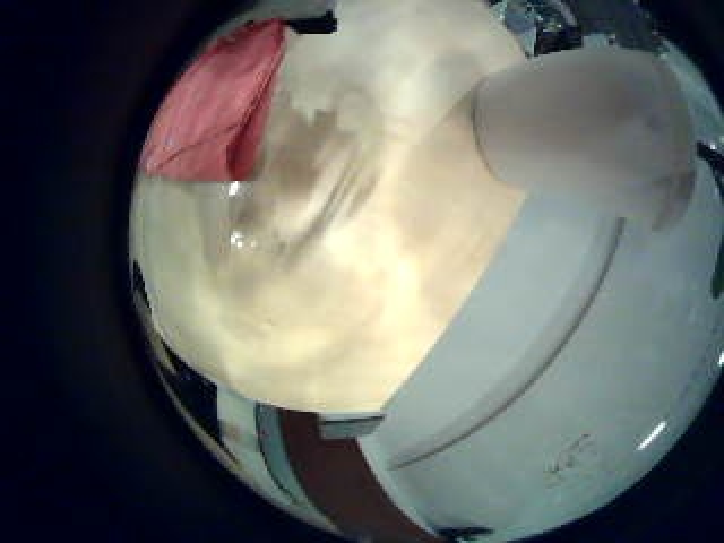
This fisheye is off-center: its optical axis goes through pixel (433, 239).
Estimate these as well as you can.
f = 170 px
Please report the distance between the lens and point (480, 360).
23.3 in, roughly.
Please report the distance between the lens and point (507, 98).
4.7 in, roughly.
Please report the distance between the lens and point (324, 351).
6.6 in, roughly.
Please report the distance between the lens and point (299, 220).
4.6 in, roughly.
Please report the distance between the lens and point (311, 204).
4.7 in, roughly.
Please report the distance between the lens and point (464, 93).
5.9 in, roughly.
